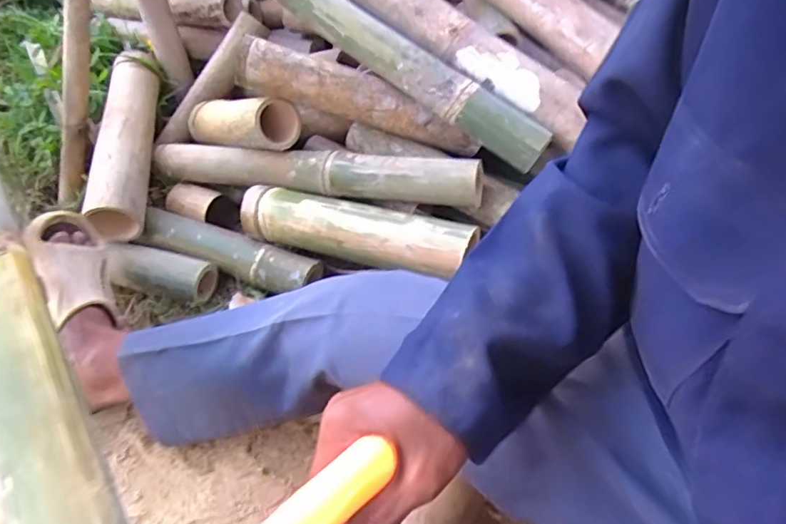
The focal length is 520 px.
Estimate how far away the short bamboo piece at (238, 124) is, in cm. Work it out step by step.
Edge pixels: (189, 117), (302, 126)
Actual span ≈ 18.5 cm
Span in the image = √((302 − 189)² + (126 − 117)²) = 113 px
Depth = focal length × actual span / span in the image = 520 × 18.5 / 113 = 85.1 cm
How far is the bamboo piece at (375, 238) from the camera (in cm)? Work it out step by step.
Edge pixels: (240, 211), (466, 254)
Actual span ≈ 32.8 cm
Span in the image = √((466 − 240)² + (254 − 211)²) = 230 px
Depth = focal length × actual span / span in the image = 520 × 32.8 / 230 = 74.2 cm
